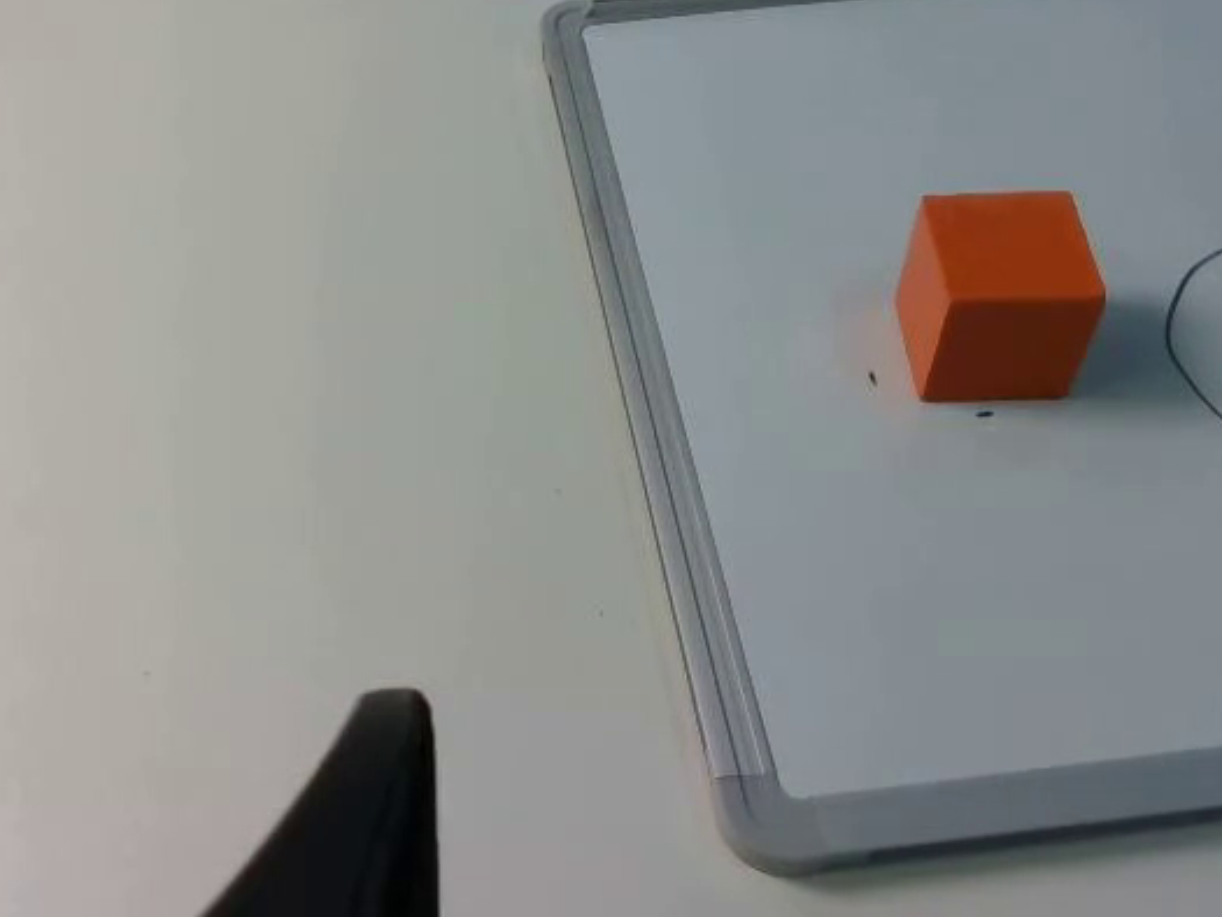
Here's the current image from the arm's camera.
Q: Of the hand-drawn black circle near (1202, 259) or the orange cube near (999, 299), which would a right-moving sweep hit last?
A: The hand-drawn black circle
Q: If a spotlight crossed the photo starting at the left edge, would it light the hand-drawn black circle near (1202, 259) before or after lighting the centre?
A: After
